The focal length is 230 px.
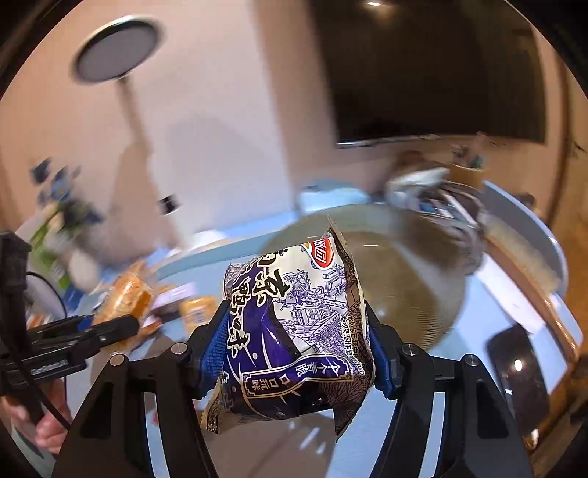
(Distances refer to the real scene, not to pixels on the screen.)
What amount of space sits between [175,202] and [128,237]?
233 millimetres

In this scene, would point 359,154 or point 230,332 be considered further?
point 359,154

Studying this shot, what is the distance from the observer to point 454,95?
30.5 centimetres

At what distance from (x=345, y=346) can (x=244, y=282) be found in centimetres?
5.8

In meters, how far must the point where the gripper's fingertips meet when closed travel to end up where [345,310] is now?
0.041

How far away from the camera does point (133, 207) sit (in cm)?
46.9

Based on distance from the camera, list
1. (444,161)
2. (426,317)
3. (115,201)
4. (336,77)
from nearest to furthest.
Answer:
(426,317)
(336,77)
(115,201)
(444,161)

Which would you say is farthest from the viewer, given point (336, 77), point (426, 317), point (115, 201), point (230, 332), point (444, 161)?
point (444, 161)

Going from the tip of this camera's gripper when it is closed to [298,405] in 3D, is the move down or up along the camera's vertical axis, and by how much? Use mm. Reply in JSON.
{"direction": "down", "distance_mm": 28}

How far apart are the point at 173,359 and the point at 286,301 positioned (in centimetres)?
5.5

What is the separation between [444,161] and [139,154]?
781 mm

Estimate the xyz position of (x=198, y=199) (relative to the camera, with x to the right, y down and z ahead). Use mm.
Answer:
(-219, -109, 492)

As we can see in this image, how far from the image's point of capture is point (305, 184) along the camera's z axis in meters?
0.513

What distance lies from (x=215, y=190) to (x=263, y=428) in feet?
1.530

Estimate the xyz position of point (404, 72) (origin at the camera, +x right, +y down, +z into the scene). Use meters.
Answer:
(0.207, -0.317, 0.284)

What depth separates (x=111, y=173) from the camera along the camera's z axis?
40.3cm

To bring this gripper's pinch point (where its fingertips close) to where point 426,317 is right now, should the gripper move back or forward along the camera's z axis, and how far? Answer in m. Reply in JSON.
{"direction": "forward", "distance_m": 0.108}

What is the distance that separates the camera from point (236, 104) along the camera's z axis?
1.257 ft

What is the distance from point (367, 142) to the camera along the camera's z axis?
0.365 m

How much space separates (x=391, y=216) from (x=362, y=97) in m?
0.214

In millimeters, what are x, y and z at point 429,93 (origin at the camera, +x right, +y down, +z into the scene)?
(272, -300, 306)

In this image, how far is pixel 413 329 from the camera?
0.229m

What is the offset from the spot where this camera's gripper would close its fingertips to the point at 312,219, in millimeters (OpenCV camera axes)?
(32, -78, 220)

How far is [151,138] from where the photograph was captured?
38.6cm

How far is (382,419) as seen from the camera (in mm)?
167

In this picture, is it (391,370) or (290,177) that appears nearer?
(391,370)
